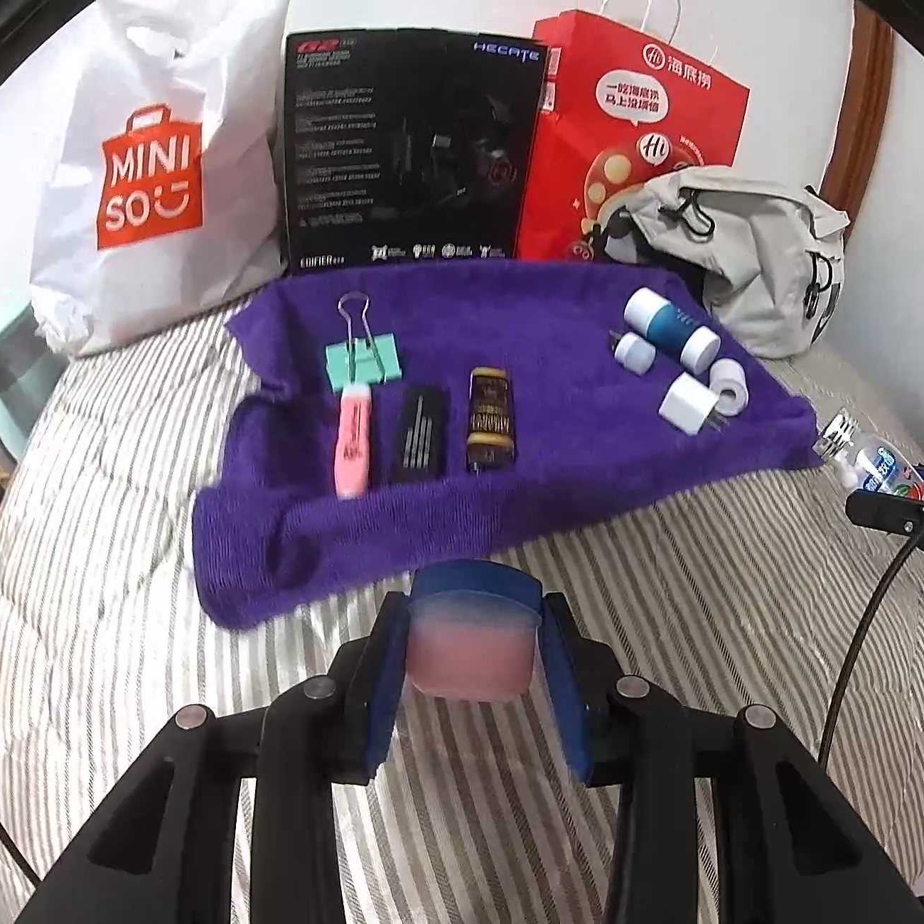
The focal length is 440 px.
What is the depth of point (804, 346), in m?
0.340
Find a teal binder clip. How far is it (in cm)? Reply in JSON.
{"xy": [363, 359], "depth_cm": 23.9}
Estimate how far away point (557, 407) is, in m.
0.250
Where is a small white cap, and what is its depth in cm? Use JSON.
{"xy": [634, 352], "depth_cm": 27.2}
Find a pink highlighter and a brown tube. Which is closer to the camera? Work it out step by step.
Pink highlighter: at (353, 441), depth ≈ 20.1 cm
Brown tube: at (490, 419), depth ≈ 22.1 cm
Compare the depths: 20.1 < 22.1
Closer: pink highlighter
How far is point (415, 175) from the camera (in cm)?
29.3
